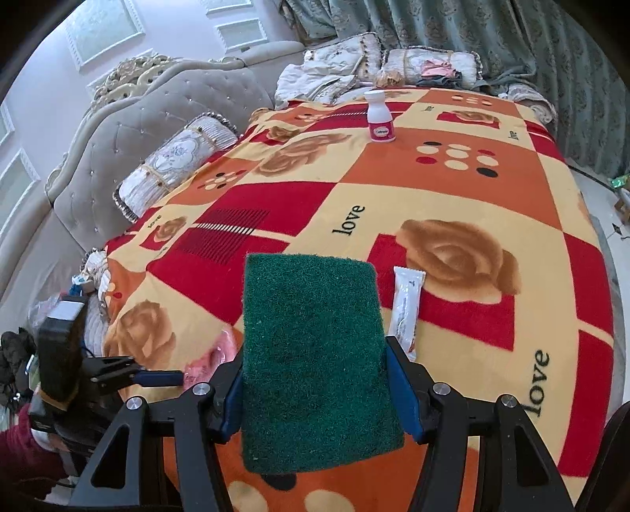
Operator: Please tell me the depth of pixel (264, 84) as seen from the camera. I need it in millimeters.
Robot: About 1238 millimetres.
Operator: what is distance of pixel (349, 396) to the camera
I need it in millimeters.
Robot: Maybe 94 millimetres.
Operator: Do you think pixel (334, 266) or pixel (157, 177) is closer to the camera?
Robot: Pixel (334, 266), it seems.
Operator: Need depth of pixel (330, 80) from the camera. I need it in millimeters.
Robot: I'd estimate 1229 millimetres.
Operator: I'd like to know the distance between pixel (349, 396) and pixel (264, 84). I need it in millimeters.
Robot: Roughly 1840 millimetres in a straight line.
